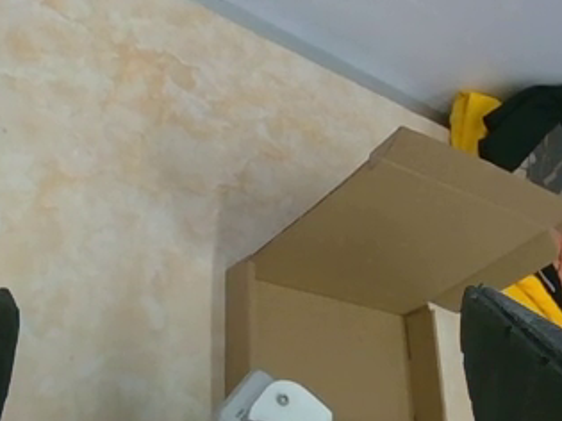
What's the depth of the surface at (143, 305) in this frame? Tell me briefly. Roughly 53.5 centimeters.
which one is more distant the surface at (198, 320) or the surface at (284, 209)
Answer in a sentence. It's the surface at (284, 209).
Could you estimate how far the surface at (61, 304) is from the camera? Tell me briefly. 49.6 centimeters from the camera.
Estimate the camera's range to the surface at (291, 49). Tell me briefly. Approximately 75.5 centimeters.
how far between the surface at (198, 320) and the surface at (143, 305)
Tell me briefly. Around 4.6 centimeters, point to point.
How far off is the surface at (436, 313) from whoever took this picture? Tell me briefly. Around 70.9 centimeters.
